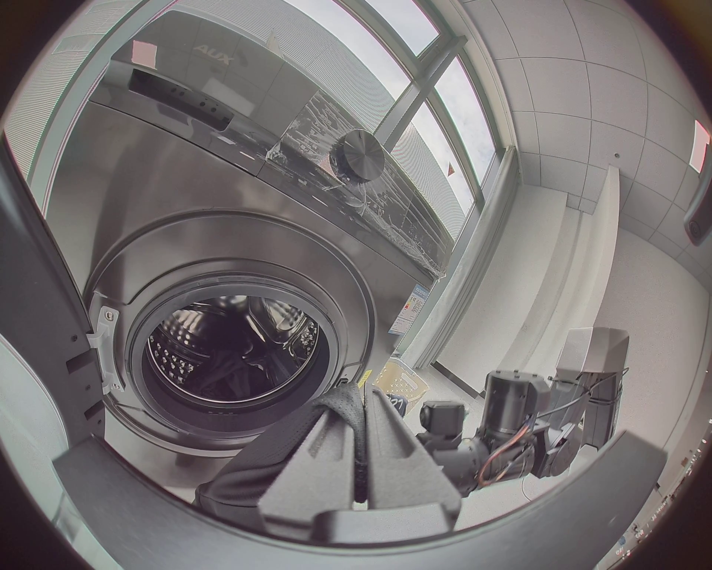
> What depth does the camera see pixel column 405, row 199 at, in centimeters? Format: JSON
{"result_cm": 26.0}
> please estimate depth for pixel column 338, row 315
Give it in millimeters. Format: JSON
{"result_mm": 289}
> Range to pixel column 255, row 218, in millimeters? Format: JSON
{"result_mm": 171}
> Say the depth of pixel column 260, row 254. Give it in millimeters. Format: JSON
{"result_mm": 193}
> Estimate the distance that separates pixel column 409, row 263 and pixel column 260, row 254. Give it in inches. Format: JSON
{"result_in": 9.0}
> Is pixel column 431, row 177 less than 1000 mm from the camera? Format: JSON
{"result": false}
